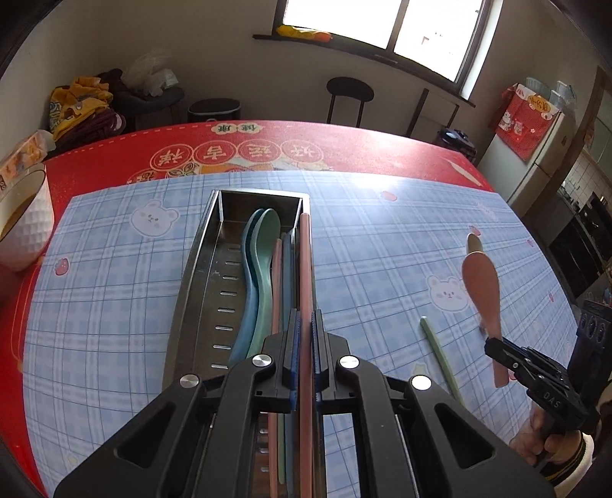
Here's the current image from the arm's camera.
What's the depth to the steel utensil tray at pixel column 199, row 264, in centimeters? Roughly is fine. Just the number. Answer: 17
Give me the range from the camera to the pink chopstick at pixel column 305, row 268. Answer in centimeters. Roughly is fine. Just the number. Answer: 15
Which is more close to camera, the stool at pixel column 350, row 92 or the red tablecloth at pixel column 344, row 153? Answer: red tablecloth
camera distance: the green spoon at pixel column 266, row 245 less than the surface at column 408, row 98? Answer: yes
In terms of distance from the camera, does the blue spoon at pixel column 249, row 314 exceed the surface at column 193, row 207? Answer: no
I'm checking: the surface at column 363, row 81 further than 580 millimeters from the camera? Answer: yes
